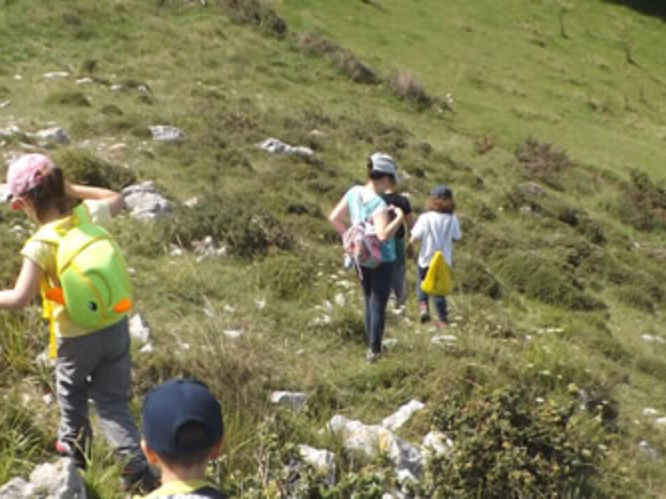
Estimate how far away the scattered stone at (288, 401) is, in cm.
621.1
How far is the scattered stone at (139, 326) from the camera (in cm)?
676.2
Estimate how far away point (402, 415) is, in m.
6.480
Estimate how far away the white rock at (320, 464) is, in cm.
528.1
